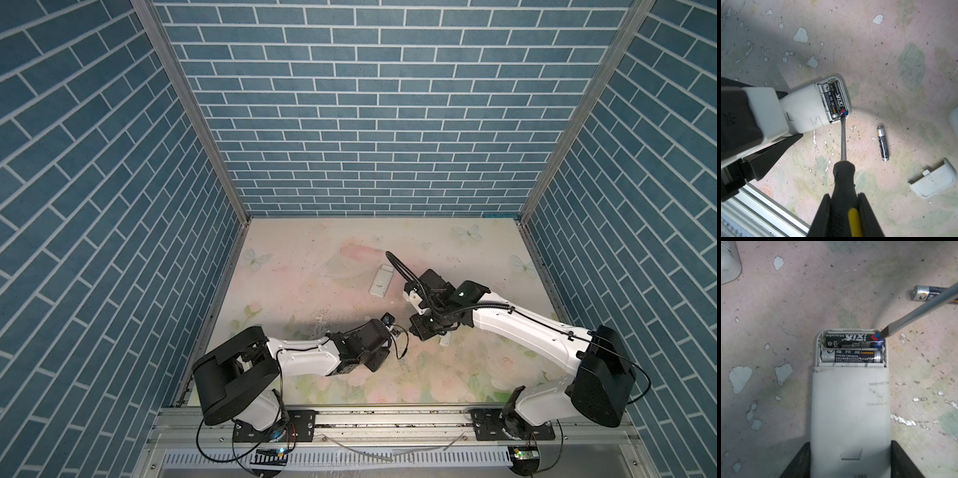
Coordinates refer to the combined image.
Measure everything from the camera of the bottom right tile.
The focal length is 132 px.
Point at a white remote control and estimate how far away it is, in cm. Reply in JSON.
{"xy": [850, 405], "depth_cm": 8.6}
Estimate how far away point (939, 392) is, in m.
0.104
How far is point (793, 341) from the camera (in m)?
0.111
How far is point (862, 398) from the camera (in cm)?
8.7
